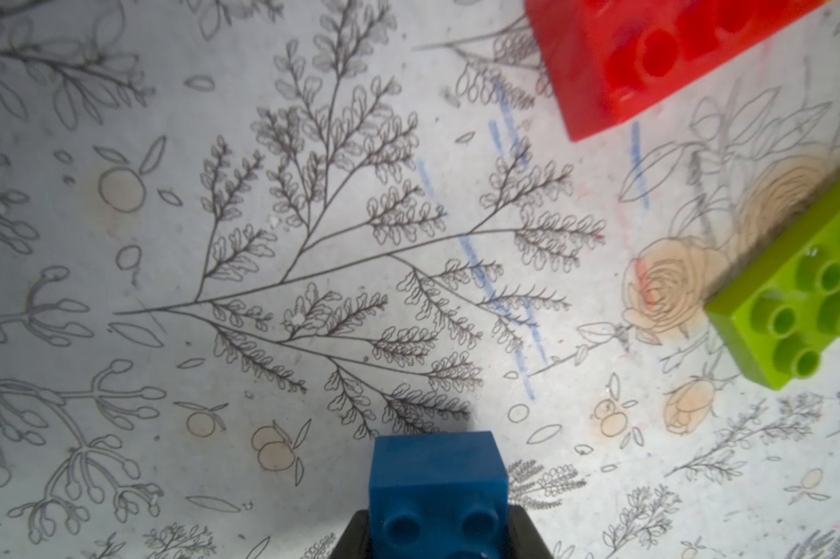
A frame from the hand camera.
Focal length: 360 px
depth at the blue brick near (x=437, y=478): 79 mm.
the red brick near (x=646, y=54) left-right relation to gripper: Right.
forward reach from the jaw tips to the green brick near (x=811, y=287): 26 mm.
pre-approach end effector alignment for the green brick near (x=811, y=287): 100 mm to the right; 52 mm up.
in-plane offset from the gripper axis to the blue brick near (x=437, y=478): 0 mm to the right; 23 mm up.
